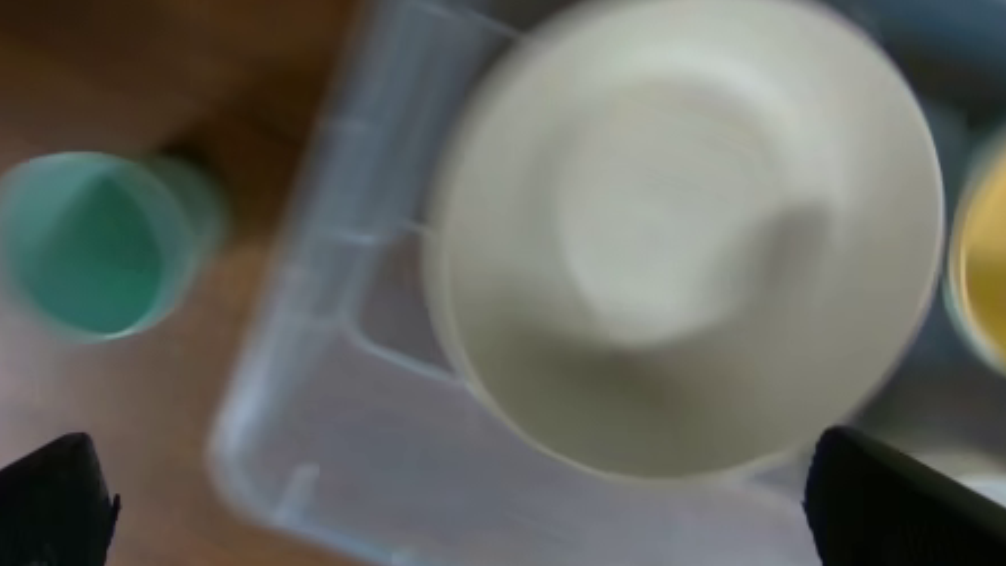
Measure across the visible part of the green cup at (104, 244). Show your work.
True size ≈ 7.7 cm
Endpoints: (104, 155), (104, 338)
Size in the image = 338 - 155 = 183 px
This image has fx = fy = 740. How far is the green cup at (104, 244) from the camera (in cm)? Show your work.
Distance = focal length × true size / size in the image = 740 × 7.7 / 183 = 31.1 cm
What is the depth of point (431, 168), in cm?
36.3
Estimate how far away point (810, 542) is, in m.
0.390
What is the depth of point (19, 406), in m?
0.394
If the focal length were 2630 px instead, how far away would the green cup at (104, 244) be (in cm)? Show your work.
Distance = focal length × true size / size in the image = 2630 × 7.7 / 183 = 110.7 cm
